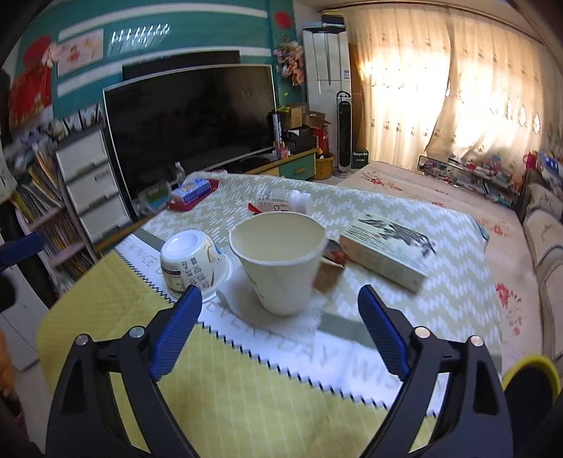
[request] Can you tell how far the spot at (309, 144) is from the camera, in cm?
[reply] 199.8 cm
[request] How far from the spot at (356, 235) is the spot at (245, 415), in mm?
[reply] 219 mm
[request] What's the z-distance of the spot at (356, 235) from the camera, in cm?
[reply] 24.4 cm
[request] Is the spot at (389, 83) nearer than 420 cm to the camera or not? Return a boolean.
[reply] true
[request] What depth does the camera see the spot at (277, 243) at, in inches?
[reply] 7.2 in
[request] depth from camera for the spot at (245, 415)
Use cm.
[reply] 12.1 cm
